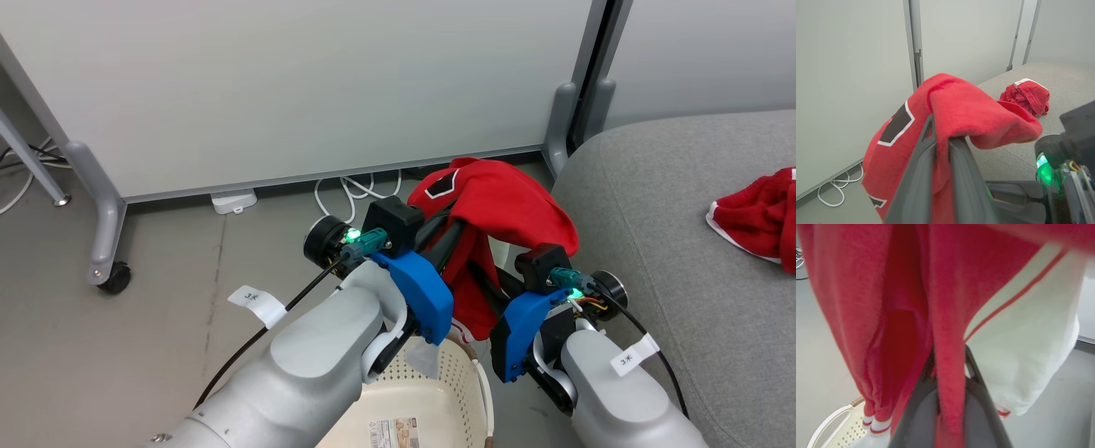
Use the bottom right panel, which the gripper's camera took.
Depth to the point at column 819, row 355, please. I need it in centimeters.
73.5 centimeters
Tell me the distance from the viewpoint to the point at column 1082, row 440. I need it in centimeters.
52.3 centimeters
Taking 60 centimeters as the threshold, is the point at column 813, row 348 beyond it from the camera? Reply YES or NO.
YES
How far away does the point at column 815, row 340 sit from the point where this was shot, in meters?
0.783 meters
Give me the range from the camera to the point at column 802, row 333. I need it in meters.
0.811 meters
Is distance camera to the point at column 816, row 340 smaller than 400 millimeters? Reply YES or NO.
NO
